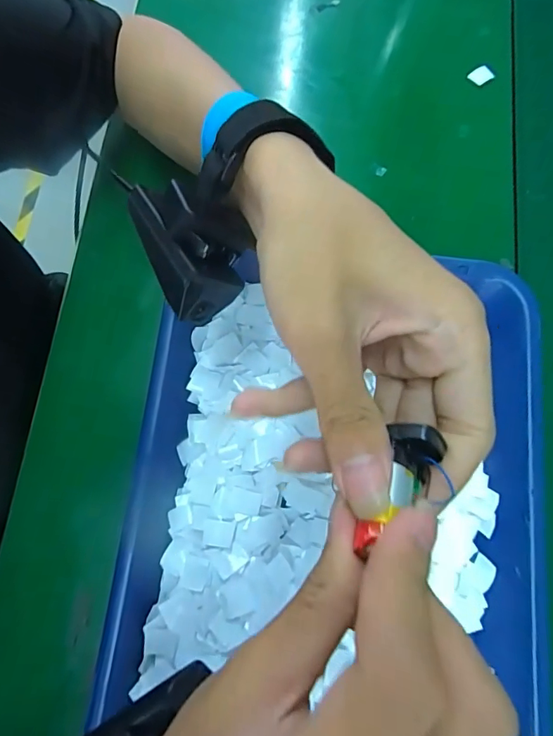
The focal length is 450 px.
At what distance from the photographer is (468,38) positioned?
1.286 feet

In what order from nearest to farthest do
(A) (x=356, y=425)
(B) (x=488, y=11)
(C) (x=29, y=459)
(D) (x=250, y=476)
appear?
(A) (x=356, y=425) < (D) (x=250, y=476) < (C) (x=29, y=459) < (B) (x=488, y=11)

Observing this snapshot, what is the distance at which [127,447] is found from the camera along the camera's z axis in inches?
13.78

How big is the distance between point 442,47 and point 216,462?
40.8cm

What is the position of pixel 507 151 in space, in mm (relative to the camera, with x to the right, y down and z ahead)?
(191, -180, 364)

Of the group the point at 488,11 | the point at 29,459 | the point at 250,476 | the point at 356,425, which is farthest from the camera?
the point at 488,11

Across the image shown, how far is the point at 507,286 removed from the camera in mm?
309

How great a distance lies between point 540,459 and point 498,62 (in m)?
0.34

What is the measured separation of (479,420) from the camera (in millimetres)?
151

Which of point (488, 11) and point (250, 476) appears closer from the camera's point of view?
point (250, 476)

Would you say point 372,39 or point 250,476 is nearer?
point 250,476

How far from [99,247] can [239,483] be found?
8.49 inches

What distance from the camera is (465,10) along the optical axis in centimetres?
39.2

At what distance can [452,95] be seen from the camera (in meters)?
0.39

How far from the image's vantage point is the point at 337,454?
14.4 cm

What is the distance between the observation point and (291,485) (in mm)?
301

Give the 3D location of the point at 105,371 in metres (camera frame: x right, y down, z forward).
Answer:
(-0.136, 0.003, 0.358)

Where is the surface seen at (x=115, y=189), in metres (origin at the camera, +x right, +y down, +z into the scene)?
(-0.125, -0.138, 0.342)

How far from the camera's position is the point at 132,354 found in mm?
359

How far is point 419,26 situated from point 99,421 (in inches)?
17.59

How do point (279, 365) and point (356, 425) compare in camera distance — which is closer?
point (356, 425)

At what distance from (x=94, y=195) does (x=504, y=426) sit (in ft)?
1.12

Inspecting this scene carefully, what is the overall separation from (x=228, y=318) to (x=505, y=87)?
0.31 m
